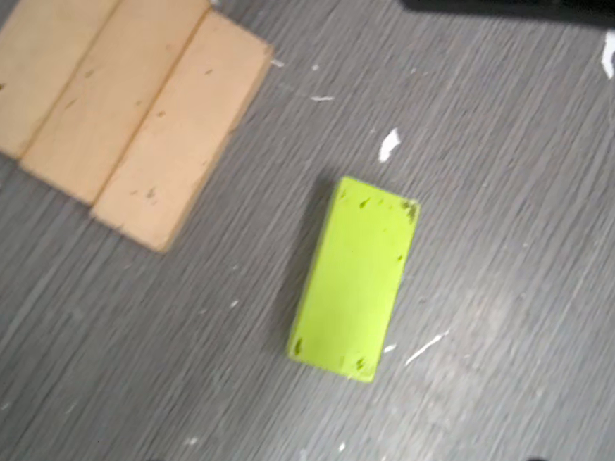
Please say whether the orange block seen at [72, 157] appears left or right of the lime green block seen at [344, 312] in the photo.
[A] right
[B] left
[B] left
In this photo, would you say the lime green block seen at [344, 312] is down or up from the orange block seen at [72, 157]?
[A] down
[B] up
[A] down
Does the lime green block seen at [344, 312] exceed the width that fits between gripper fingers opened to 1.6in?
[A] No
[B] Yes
[A] No
